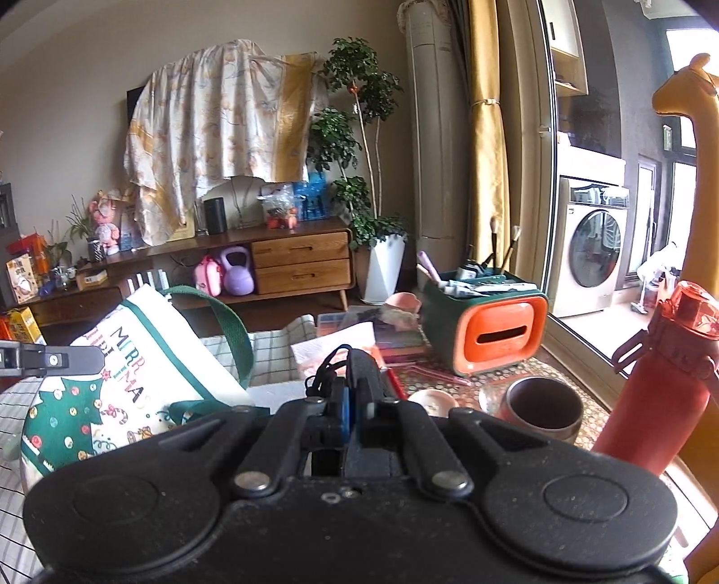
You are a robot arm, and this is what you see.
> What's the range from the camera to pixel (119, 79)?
Roughly 1379 millimetres.
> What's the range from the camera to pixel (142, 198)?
Roughly 1601 millimetres.
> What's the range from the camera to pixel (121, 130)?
Roughly 1528 millimetres.
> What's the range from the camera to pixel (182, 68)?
Roughly 1413 millimetres.
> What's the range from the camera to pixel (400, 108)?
Roughly 1659 millimetres.
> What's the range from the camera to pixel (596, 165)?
Roughly 1429 millimetres.
